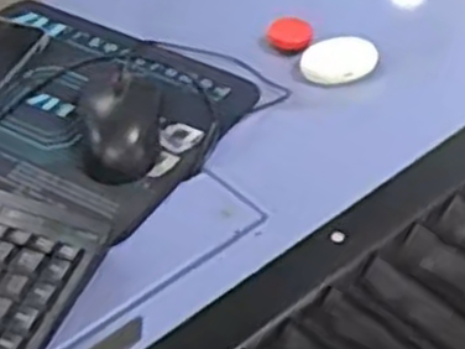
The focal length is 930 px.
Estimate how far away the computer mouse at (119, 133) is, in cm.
67.1
